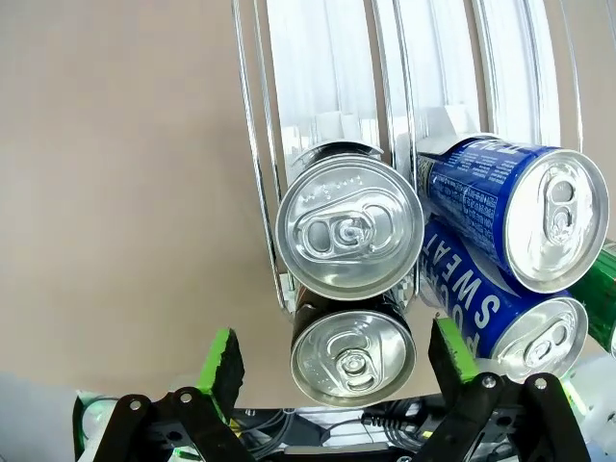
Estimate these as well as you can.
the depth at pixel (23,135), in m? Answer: 0.234 m
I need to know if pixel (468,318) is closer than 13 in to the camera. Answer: yes
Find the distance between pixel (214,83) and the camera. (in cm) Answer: 22.2 cm
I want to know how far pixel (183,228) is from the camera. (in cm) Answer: 25.5 cm
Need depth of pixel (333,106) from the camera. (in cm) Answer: 21.7 cm
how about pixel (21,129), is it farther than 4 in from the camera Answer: yes
